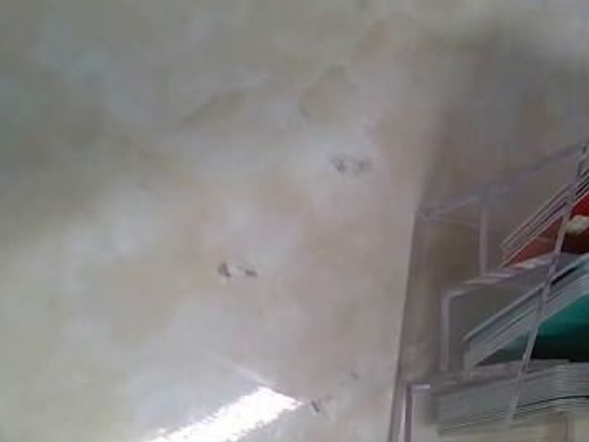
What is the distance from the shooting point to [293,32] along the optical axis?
0.660ft

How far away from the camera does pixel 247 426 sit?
0.195 m

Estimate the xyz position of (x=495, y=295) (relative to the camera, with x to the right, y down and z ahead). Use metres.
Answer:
(0.073, 0.027, 0.231)

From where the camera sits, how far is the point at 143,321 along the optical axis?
0.584 ft

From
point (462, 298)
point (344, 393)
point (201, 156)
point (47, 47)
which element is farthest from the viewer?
point (462, 298)

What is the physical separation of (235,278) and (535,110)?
148 mm

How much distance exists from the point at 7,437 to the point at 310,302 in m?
0.092

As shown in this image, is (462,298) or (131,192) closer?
(131,192)

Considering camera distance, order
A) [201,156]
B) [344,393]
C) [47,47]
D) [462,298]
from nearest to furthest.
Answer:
[47,47]
[201,156]
[344,393]
[462,298]

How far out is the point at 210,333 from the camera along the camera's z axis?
188 millimetres

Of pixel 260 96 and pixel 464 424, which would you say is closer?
pixel 260 96

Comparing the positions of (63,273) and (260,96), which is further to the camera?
(260,96)

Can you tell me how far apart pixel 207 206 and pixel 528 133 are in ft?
0.469

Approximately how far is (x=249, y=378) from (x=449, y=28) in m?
0.141

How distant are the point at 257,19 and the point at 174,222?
0.209 feet

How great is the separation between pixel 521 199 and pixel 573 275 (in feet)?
0.247

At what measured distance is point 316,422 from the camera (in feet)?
0.684

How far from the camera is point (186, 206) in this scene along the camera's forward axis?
18.4cm

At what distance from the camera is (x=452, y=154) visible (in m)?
0.237

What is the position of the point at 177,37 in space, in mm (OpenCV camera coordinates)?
(-31, -49, 182)

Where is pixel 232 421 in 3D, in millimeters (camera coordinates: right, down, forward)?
(-19, 60, 192)

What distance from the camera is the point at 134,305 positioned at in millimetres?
177

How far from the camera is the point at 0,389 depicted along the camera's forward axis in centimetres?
16.0
